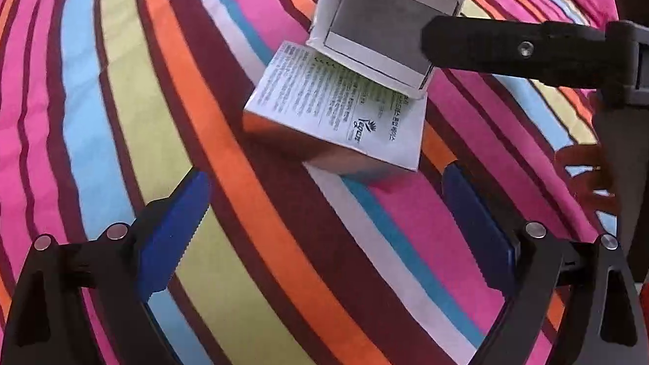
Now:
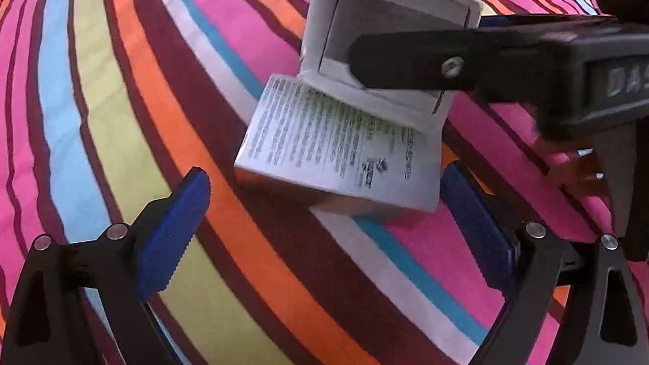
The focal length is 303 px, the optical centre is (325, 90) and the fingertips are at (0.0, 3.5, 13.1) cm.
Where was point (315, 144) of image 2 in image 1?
[315, 100]
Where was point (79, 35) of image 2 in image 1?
out of view
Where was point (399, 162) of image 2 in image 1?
[385, 125]
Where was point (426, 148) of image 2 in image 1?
[410, 116]
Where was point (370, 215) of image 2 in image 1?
[357, 176]
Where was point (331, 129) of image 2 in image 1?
[330, 90]
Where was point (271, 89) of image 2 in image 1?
[282, 52]
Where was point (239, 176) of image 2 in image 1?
[247, 123]
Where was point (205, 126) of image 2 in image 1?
[218, 84]
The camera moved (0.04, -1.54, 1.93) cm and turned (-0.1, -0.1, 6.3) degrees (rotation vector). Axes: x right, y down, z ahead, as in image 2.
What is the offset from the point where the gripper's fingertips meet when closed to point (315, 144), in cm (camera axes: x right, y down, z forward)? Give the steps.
In image 1: (315, 100)
Lens distortion: small
With the camera's turn undone = (315, 100) rotated by (0.1, 0.1, -6.3) degrees = (317, 100)
Disparity in y = 100 - 144 = -44 px
Pixels from centre = 100 - 90 = 10 px
Depth = (focal length * move down - pixels from centre * move ahead) / disparity = (303 * (-1.54) - 10 * 1.93) / (-44) = (-466.62 - 19.3) / (-44) = -485.92 / (-44) = 11.0 cm
Right of the camera = (x - centre x) * depth / focal length = (315 - 325) * 11.0 / 303 = -0.4 cm
Down from the camera = (y - centre y) * depth / focal length = (144 - 90) * 11.0 / 303 = 2.0 cm
Offset = (right, down, depth) - fingertips = (-0.4, 2.0, 11.0) - (0.0, 3.5, 13.1) = (-0.4, -1.5, -2.1) cm
Would closing now pinch that exact spot? no
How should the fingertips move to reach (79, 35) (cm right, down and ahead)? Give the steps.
In image 1: out of view, so can't triangulate
Depth: about 16.9 cm
Right of the camera: about -18.6 cm
Down from the camera: about -4.2 cm
Offset = (right, down, depth) - fingertips = (-18.6, -4.2, 16.9) - (0.0, 3.5, 13.1) = (-18.6, -7.7, 3.8) cm
Would closing now pinch that exact spot? no
